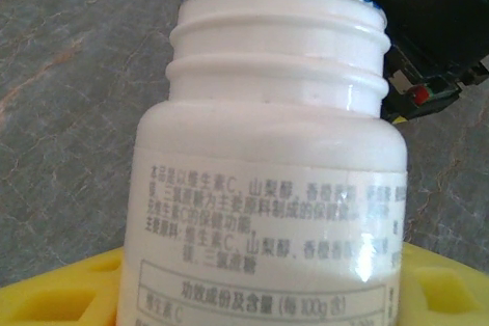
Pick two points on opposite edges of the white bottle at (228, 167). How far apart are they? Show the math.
Physical size ≈ 4.4 cm
Edge pixels: (134, 160), (405, 180)
Size in pixels = √((405 - 134)² + (180 - 160)²) = 272 px
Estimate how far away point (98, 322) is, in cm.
6.2
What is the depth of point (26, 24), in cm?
31.8
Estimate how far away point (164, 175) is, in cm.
6.0
